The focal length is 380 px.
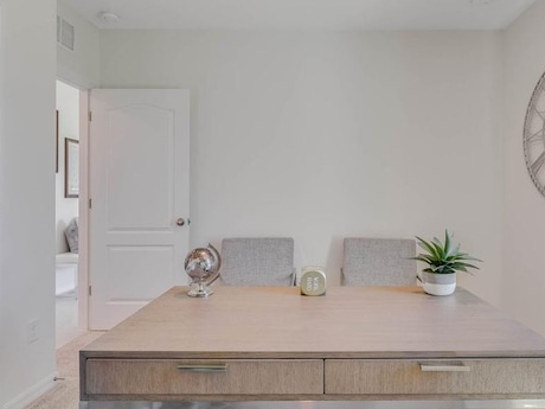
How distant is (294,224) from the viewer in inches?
132

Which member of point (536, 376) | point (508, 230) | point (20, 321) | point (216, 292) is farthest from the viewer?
point (508, 230)

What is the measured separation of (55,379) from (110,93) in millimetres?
2198

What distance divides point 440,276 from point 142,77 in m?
2.99

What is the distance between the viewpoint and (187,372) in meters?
1.11

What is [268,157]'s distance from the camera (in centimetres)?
337

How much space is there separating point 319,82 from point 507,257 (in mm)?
2213

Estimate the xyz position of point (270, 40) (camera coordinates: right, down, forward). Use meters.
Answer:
(-0.01, -1.42, 3.33)

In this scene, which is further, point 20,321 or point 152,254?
point 152,254

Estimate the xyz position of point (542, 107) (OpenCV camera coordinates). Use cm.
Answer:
(195, -71, 257)

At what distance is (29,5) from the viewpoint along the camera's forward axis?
2329 millimetres

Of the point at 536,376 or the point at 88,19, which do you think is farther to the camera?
the point at 88,19

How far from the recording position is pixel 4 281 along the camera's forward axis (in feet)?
7.15

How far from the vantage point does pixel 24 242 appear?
2311 millimetres

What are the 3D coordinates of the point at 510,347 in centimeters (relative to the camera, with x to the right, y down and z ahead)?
(68, 41, 104)

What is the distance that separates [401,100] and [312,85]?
0.79 meters

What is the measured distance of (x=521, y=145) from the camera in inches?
112

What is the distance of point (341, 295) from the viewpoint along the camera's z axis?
5.48 ft

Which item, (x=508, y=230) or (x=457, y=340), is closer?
(x=457, y=340)

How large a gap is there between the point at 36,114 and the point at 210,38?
1.60m

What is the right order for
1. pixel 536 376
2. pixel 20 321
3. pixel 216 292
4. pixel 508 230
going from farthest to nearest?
pixel 508 230, pixel 20 321, pixel 216 292, pixel 536 376

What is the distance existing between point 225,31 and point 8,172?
2038 millimetres

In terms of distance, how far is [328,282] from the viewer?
3.40 metres
